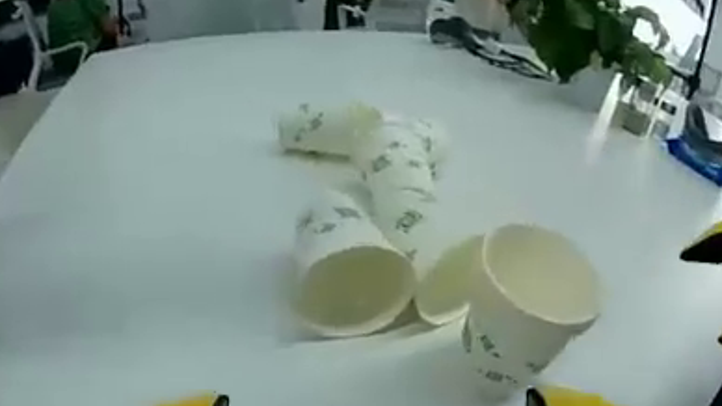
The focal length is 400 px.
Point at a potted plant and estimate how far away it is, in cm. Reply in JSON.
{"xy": [577, 28], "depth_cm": 66.9}
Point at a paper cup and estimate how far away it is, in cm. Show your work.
Pixel: (354, 278)
Edge pixels: (297, 312), (382, 235)
Size in pixels = √((382 - 297)² + (312 - 235)²) = 115 px
Real size ≈ 7.0 cm
Depth = focal length × real size / size in pixels = 400 × 7.0 / 115 = 24.3 cm
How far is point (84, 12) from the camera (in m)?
1.481
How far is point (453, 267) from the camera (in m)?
0.241
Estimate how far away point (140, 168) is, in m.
0.383
